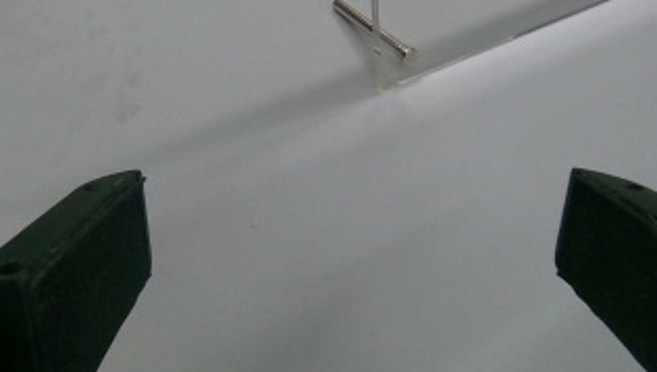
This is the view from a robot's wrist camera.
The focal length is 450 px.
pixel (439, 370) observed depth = 142mm.
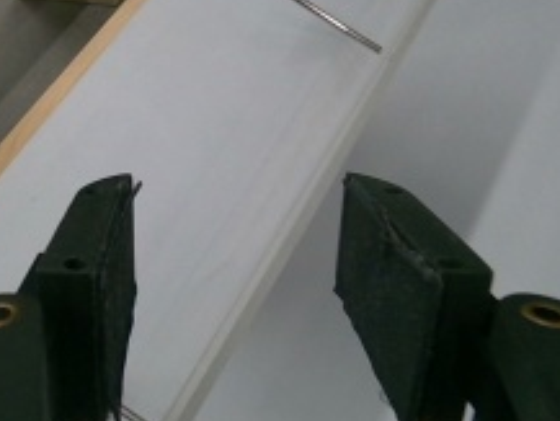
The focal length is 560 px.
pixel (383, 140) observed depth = 374mm.
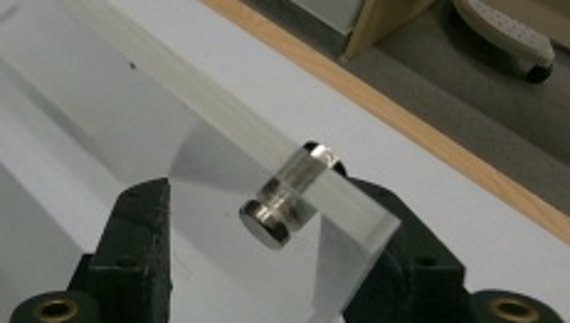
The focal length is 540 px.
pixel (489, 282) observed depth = 362mm.
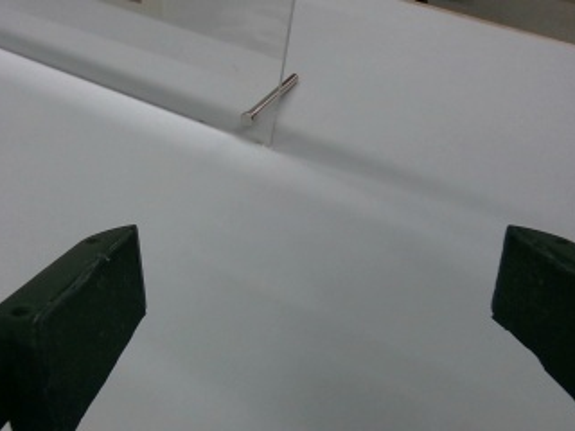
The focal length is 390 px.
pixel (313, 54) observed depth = 286mm.
